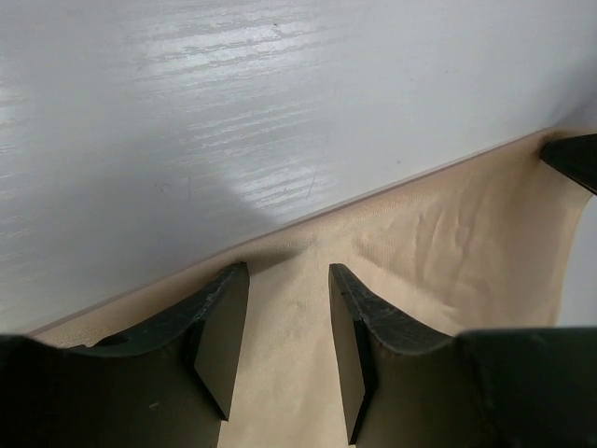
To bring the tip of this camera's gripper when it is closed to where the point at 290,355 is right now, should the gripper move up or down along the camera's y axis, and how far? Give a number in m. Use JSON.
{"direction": "down", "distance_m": 0.046}

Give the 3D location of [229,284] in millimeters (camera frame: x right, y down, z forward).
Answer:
(-23, 18, 117)

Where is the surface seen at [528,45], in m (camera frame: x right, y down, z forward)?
(0.123, -0.100, 0.195)

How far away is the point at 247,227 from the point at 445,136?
0.375 ft

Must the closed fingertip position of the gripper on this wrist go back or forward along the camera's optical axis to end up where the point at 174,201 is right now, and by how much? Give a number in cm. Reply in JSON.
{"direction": "back", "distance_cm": 2.1}

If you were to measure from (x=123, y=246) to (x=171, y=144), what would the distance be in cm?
3.9

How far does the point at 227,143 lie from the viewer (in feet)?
0.428

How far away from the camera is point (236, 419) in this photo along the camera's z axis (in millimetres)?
177

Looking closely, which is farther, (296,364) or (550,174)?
(550,174)

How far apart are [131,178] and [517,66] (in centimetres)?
20.4

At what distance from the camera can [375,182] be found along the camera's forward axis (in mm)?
173

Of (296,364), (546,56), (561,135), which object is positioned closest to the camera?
(296,364)

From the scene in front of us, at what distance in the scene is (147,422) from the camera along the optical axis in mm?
61

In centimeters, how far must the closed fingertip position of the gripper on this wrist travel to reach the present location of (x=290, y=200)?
2.8

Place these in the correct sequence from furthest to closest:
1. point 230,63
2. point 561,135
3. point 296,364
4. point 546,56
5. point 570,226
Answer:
1. point 570,226
2. point 561,135
3. point 546,56
4. point 296,364
5. point 230,63

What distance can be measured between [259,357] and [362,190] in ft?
0.302

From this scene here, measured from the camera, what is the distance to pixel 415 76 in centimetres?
16.4

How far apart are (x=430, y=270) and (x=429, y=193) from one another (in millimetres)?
49

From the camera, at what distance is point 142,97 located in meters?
0.112

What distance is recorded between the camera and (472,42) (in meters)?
0.174

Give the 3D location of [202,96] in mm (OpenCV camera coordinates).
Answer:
(-33, -44, 121)

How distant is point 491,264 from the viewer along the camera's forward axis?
0.826 ft

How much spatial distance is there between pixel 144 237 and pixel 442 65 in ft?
0.497

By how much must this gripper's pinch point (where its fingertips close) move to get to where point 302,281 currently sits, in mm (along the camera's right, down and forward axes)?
(7, 8, 20)

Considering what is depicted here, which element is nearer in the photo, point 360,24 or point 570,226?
point 360,24

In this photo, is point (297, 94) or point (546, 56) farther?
point (546, 56)

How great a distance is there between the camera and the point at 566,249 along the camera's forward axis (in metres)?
0.308
